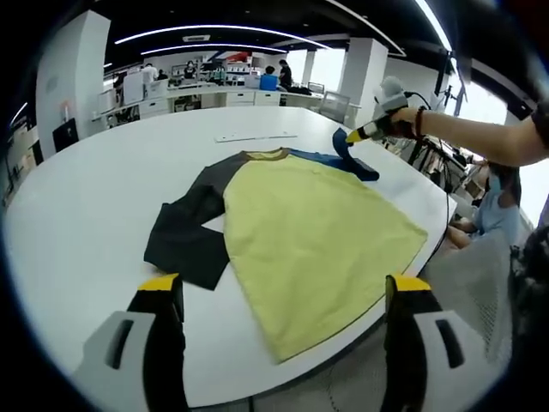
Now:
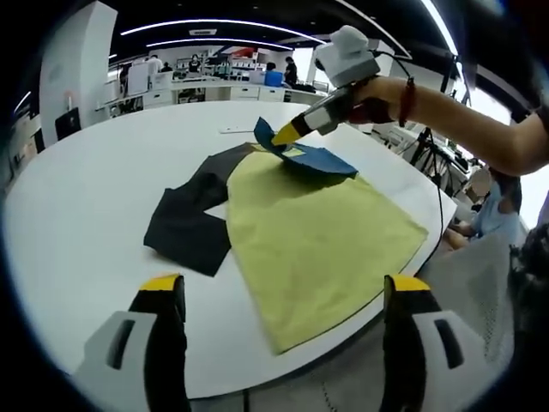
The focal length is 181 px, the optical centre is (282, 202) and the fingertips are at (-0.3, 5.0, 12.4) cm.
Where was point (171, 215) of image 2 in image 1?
[169, 230]
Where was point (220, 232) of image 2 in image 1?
[218, 245]
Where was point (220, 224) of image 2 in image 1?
[218, 237]
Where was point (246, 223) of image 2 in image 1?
[243, 235]
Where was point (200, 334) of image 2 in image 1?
[201, 345]
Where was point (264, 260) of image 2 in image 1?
[263, 271]
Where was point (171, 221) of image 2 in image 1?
[169, 236]
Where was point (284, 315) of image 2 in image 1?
[284, 324]
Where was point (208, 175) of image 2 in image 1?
[205, 187]
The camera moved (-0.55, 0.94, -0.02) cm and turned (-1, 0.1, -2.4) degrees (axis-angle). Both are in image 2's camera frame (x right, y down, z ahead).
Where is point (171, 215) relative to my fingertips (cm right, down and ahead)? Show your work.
Match in image 1: (169, 230)
Lens distortion: too large to triangulate
Estimated depth ≈ 22.3 cm
Right of the camera ≈ -15.9 cm
Down from the camera ≈ 1.8 cm
From the fingertips = (right, down, depth) − fingertips = (-15.9, 1.8, 22.3) − (-0.3, 5.0, 12.4) = (-15.6, -3.2, 9.9) cm
Between the fingers? no
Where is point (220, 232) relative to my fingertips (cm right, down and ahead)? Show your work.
Match in image 1: (218, 245)
Lens distortion: small
Corrected for the turn = (218, 245) rotated by (1, -0.1, 2.4) degrees = (216, 239)
Disparity in y = 239 − 232 = 7 px, too small to triangulate
Estimated depth ≈ 23.2 cm
Right of the camera ≈ -8.4 cm
Down from the camera ≈ 4.0 cm
From the fingertips = (right, down, depth) − fingertips = (-8.4, 4.0, 23.2) − (-0.3, 5.0, 12.4) = (-8.1, -1.0, 10.8) cm
Between the fingers? no
